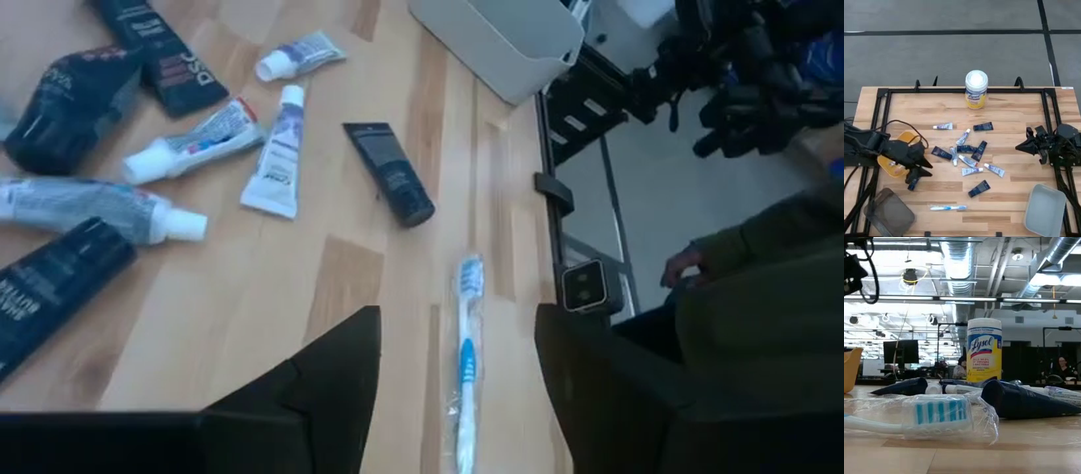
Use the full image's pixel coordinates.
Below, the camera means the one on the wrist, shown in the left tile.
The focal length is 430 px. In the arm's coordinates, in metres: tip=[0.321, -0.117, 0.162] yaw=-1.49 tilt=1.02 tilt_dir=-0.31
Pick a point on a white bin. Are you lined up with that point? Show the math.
White bin: at (502, 38)
Where the gripper would land if it went straight down: (273, 418)
Offset right in the picture ≈ 0.158 m
Offset up in the picture ≈ 0.404 m
Picture right, in the arm's axes = (cos(yaw), sin(yaw)) = (cos(-1.49), sin(-1.49)) = (0.081, -0.997)
Picture up, in the arm's axes = (-sin(yaw), cos(yaw)) = (0.997, 0.081)
Move = offset right * picture right + offset up * picture up = 0.158 * (0.081, -0.997) + 0.404 * (0.997, 0.081) = (0.416, -0.125) m
Target = tip + move = (0.321, -0.117) + (0.416, -0.125) = (0.737, -0.242) m
Distance to move = sqrt(0.416^2 + (-0.125)^2) = 0.434 m
Lined up (within 0.02 m)? 0.434 >= 0.02, so no
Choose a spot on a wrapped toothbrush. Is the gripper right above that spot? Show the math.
Wrapped toothbrush: at (464, 362)
Where the gripper would land if it went straight down: (273, 418)
Offset right in the picture ≈ 0.130 m
Offset up in the picture ≈ 0.051 m
Picture right, in the arm's axes = (cos(yaw), sin(yaw)) = (cos(-1.49), sin(-1.49)) = (0.081, -0.997)
Picture up, in the arm's axes = (-sin(yaw), cos(yaw)) = (0.997, 0.081)
Move = offset right * picture right + offset up * picture up = 0.130 * (0.081, -0.997) + 0.051 * (0.997, 0.081) = (0.061, -0.125) m
Target = tip + move = (0.321, -0.117) + (0.061, -0.125) = (0.382, -0.242) m
Distance to move = sqrt(0.061^2 + (-0.125)^2) = 0.139 m
Lined up (within 0.02 m)? 0.139 >= 0.02, so no
